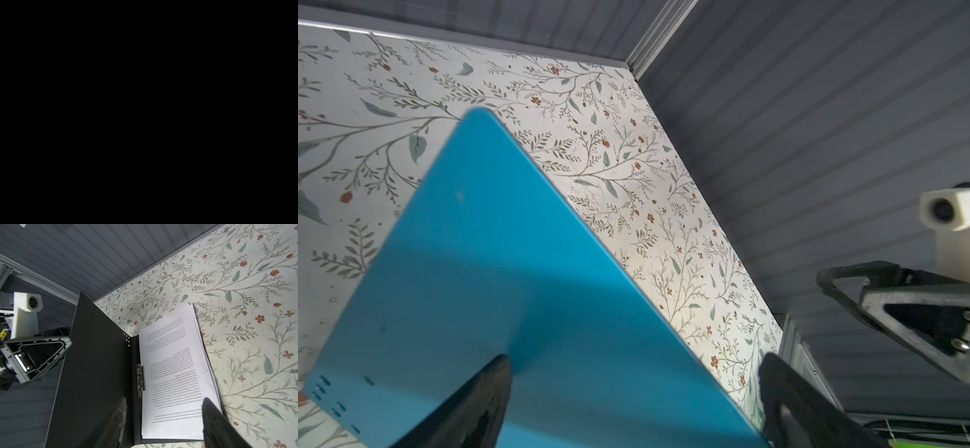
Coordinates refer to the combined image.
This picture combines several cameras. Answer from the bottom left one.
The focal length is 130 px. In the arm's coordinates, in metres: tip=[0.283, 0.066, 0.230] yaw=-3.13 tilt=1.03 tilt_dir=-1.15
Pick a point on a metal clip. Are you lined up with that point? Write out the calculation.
Metal clip: pixel (140, 379)
Spot straight below the gripper: (222, 398)
Error right in the picture: about -0.229 m
Error up in the picture: about 0.052 m
Picture right, in the arm's axes = (cos(yaw), sin(yaw)) = (cos(-3.13), sin(-3.13)) = (-1.000, -0.012)
Picture up, in the arm's axes = (-sin(yaw), cos(yaw)) = (0.012, -1.000)
Move = error right * picture right + error up * picture up = -0.229 * (-1.000, -0.012) + 0.052 * (0.012, -1.000) = (0.230, -0.049) m
New position = tip + move = (0.283, 0.066) + (0.230, -0.049) = (0.513, 0.017) m
Length of the move = sqrt(0.230^2 + (-0.049)^2) = 0.235 m
Lined up (within 0.02 m)? 0.235 >= 0.02, so no
